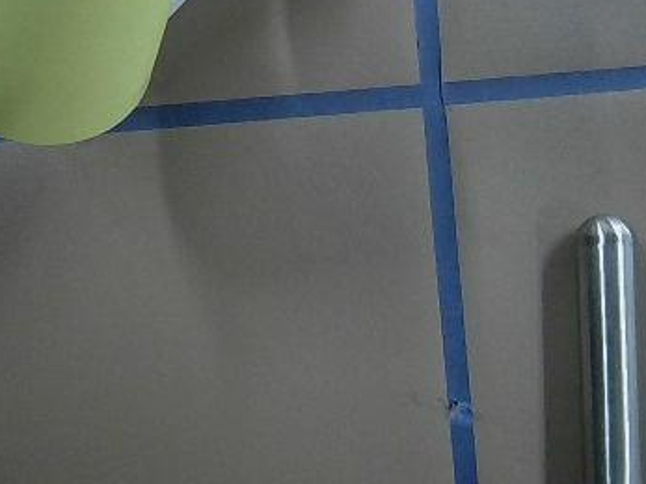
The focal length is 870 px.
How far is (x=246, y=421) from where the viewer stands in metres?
0.363

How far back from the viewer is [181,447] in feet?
1.188

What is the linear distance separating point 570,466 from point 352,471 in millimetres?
93

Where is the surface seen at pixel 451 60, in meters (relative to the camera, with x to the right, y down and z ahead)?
(0.054, -0.076, 0.361)

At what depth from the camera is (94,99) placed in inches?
9.92

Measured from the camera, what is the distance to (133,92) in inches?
10.40

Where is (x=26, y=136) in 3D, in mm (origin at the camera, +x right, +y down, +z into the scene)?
(-90, -32, 263)

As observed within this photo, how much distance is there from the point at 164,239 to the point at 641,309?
0.203m

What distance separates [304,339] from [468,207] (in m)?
0.088

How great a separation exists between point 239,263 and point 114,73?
0.430 ft

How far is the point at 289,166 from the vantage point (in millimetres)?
360

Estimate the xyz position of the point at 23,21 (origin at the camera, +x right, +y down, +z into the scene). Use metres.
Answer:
(-0.076, -0.056, 0.218)

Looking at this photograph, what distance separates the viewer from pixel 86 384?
360mm

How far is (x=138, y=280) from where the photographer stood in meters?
0.359

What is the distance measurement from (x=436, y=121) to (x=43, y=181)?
0.164m

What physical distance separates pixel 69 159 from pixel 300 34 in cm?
10.8

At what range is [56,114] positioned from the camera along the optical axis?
253 mm

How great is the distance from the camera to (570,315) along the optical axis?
14.42 inches
